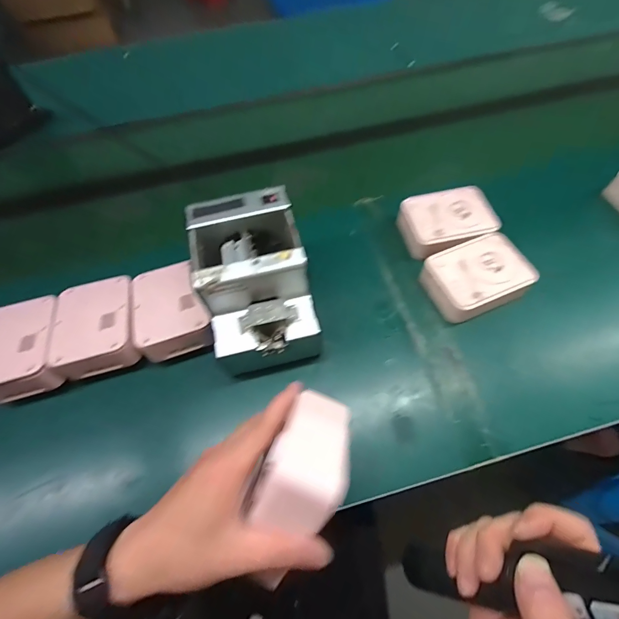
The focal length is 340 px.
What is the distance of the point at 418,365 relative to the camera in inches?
18.33

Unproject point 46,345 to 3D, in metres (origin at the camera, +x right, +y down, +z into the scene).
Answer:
(-0.334, 0.046, 0.433)

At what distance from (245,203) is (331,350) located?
0.733 ft

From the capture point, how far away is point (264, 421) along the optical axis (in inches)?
10.64

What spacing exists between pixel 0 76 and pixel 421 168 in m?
0.934

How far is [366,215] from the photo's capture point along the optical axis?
58.9 cm

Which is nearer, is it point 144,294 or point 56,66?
point 144,294

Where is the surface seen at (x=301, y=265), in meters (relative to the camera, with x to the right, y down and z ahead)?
(-0.009, -0.047, 0.370)

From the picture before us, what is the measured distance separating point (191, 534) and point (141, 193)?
626 mm

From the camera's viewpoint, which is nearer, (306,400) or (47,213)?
(306,400)

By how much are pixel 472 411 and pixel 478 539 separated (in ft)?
0.719

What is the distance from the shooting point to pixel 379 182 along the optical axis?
2.565ft

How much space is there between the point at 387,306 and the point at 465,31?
4.588 feet

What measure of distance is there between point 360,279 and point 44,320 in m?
0.436

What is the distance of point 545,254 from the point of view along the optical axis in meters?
0.647

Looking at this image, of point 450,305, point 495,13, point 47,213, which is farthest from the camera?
point 495,13

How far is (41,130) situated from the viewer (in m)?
0.818

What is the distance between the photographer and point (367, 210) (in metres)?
0.597

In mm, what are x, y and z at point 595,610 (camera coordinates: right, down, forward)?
(142, 149, 169)

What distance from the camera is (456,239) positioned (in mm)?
501

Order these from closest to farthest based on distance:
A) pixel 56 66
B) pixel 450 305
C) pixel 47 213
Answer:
pixel 450 305
pixel 47 213
pixel 56 66

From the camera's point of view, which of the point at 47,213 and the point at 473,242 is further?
the point at 47,213

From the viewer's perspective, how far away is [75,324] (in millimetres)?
444
